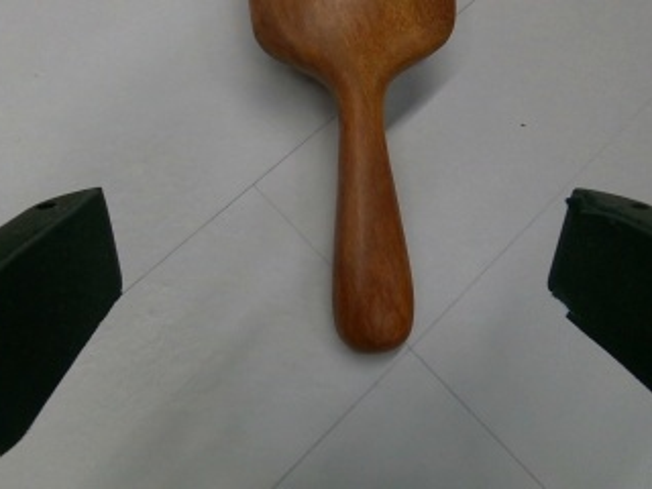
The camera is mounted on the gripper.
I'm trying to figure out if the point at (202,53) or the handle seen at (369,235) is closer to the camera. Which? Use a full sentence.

Between the point at (202,53) and the handle seen at (369,235), the one more in the foreground is the handle seen at (369,235).

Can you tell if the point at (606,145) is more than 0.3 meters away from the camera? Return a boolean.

False

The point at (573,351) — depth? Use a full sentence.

The point at (573,351) lies at roughly 0.179 meters from the camera.

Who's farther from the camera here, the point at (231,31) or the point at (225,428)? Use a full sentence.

Of the point at (231,31) and the point at (225,428), the camera is farther from the point at (231,31).

